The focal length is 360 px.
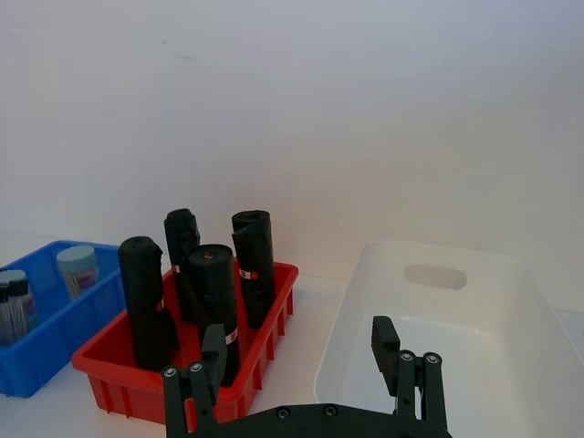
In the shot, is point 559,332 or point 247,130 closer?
point 559,332

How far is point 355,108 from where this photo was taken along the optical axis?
0.501m

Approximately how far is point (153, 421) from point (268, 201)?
34.9 centimetres

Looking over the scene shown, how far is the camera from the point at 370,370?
0.416m

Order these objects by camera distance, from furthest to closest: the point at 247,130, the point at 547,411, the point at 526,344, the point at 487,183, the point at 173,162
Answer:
the point at 173,162
the point at 247,130
the point at 487,183
the point at 526,344
the point at 547,411

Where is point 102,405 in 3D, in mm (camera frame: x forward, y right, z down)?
(370, -195, 194)

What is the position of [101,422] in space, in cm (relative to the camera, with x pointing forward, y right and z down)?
(36.6, -19.4, 20.8)

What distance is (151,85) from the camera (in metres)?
0.580

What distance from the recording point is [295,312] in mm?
534

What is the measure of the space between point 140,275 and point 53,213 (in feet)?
1.732

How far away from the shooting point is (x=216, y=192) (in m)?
0.621

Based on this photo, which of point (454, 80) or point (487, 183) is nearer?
point (454, 80)

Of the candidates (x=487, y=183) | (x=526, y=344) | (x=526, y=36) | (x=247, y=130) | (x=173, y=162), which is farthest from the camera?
(x=173, y=162)

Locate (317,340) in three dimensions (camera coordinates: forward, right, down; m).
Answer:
(0.477, 0.035, 0.161)

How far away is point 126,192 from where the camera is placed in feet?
2.224

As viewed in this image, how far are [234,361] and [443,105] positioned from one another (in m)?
0.406

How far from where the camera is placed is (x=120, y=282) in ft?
1.679

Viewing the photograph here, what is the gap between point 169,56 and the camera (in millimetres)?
554

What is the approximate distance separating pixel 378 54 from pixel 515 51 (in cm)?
15.9

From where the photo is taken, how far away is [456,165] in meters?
0.489

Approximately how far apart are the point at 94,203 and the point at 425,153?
2.027ft

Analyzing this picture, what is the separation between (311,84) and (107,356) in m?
0.426

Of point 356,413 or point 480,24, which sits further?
point 480,24
